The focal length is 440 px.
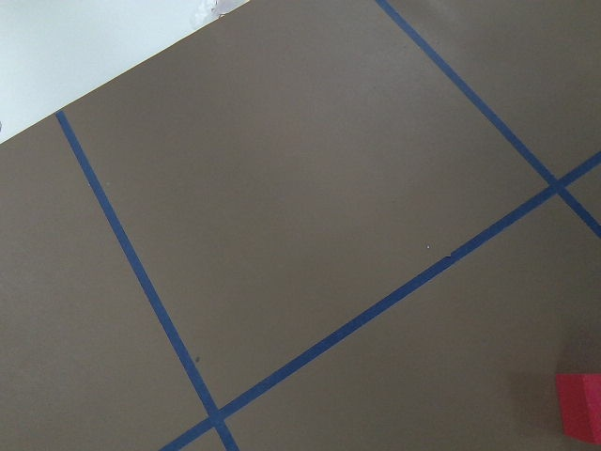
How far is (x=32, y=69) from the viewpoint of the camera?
66.9cm

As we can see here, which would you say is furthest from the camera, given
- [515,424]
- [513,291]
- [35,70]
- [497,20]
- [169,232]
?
[35,70]

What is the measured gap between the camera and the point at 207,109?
0.51 metres

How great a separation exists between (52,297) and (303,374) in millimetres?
274

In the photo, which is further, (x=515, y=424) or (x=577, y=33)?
(x=577, y=33)

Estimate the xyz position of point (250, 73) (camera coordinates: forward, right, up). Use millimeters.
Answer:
(516, -59, 182)

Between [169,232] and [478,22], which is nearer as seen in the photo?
[169,232]

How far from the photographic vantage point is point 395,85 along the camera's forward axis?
49.4 cm

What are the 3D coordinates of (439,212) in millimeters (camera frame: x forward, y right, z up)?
(445, 142, 15)

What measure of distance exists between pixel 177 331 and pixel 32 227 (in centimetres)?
20.7

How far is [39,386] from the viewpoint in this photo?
0.43 metres

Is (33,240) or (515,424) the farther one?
(33,240)

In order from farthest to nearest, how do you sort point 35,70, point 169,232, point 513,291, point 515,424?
1. point 35,70
2. point 169,232
3. point 513,291
4. point 515,424

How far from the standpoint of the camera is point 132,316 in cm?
44.1

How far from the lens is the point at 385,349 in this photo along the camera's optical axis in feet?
1.34

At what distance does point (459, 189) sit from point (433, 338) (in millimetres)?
155

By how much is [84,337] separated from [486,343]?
39.2cm

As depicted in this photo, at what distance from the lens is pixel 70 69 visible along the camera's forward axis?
2.174 feet

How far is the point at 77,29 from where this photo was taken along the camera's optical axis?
27.08 inches

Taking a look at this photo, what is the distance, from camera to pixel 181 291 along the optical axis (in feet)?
1.46

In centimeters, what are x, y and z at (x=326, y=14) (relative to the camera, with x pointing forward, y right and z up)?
(53.2, 3.1, 26.0)

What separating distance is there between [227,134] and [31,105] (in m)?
0.36

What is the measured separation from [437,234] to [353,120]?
0.509 ft
